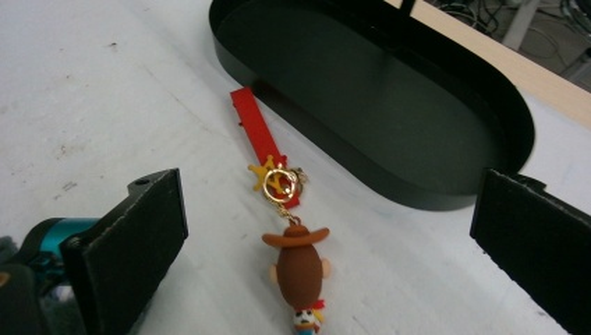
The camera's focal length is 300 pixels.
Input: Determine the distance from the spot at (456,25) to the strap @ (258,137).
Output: about 0.301 m
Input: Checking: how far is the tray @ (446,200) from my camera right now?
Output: about 0.202 m
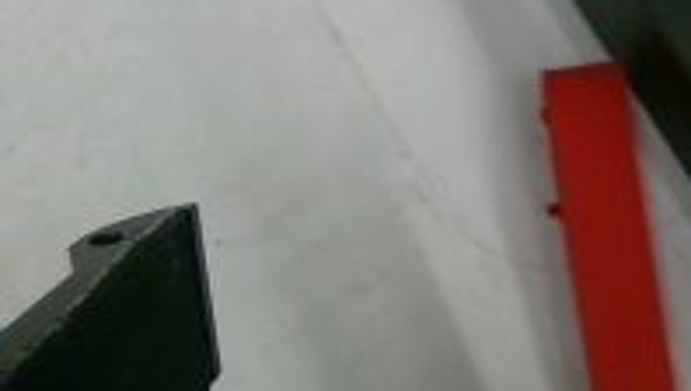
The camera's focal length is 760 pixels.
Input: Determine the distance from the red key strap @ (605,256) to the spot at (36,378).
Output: about 0.105 m
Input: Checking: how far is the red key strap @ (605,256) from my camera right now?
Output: about 0.141 m
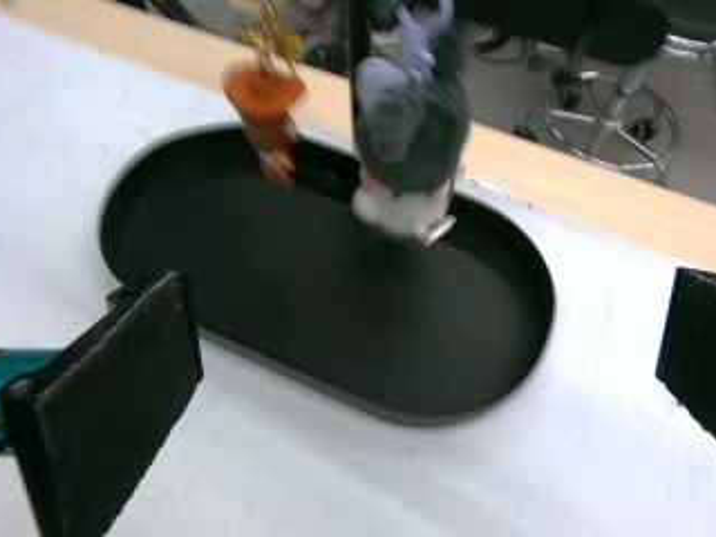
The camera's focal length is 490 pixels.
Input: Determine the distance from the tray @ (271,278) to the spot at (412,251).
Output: about 0.097 m
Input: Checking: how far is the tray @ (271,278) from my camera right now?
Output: about 0.325 m
